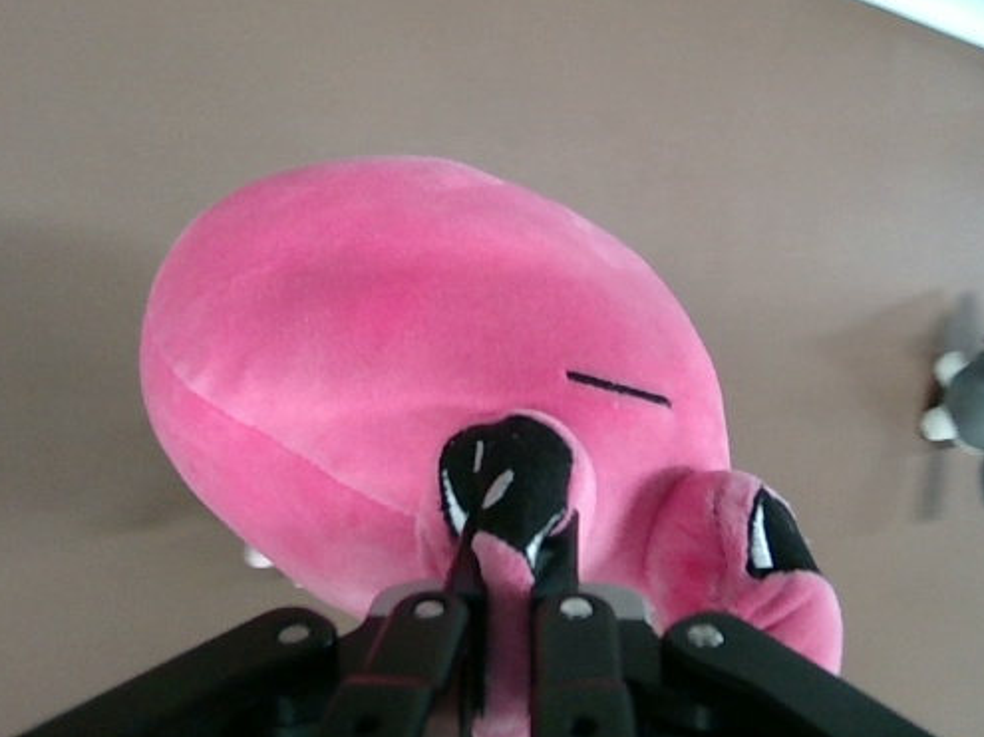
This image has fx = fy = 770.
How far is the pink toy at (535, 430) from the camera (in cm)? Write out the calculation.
Actual span ≈ 11.4 cm
Edges: (279, 566), (701, 343)
Span in pixels = √((701 − 279)² + (566 − 343)²) = 477 px
Depth = focal length × actual span ÷ span in pixels = 770 × 11.4 ÷ 477 = 18.4 cm
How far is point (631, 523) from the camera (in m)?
0.175
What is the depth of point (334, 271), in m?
0.186
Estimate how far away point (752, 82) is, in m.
0.753
